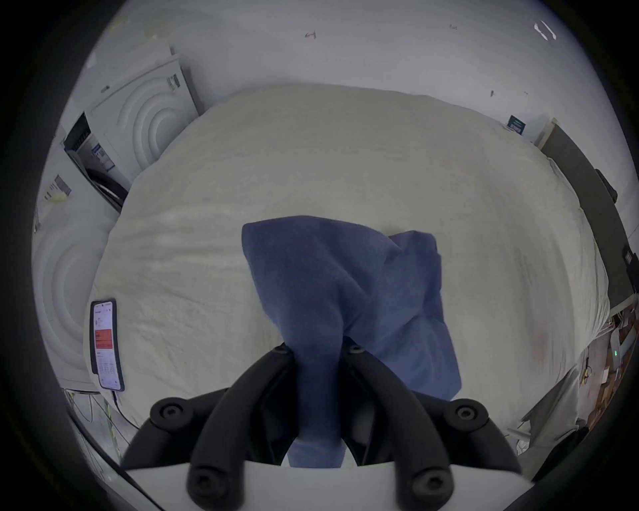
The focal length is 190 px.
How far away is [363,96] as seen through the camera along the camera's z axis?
0.513 meters

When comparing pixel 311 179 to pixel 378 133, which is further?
pixel 378 133

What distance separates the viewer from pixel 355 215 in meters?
0.259

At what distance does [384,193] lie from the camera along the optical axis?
0.907 feet

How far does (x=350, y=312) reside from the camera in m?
0.113

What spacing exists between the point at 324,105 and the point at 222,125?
12.06 inches

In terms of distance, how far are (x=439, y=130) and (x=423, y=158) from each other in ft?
0.742

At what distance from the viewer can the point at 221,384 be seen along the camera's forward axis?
0.546 feet

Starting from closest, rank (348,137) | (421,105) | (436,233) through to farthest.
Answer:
(436,233) → (348,137) → (421,105)

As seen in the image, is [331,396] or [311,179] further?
[311,179]

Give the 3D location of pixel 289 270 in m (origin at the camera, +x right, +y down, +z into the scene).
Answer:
(-0.018, 0.008, 0.108)

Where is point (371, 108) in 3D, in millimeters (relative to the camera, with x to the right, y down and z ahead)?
(157, -446, 445)

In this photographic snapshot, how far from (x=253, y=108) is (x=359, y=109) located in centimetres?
33.3

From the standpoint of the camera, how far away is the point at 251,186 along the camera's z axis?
0.288 meters

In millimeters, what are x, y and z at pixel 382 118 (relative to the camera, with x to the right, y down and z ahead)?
(171, -378, 410)

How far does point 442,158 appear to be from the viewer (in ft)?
1.080

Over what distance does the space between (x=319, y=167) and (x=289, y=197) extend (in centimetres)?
8.2

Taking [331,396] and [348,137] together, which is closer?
[331,396]

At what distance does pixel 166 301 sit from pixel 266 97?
71.3 cm

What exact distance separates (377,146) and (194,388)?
19.90 inches

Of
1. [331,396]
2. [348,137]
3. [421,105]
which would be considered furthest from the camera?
[421,105]

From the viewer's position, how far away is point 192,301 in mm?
208

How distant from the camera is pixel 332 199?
272 mm
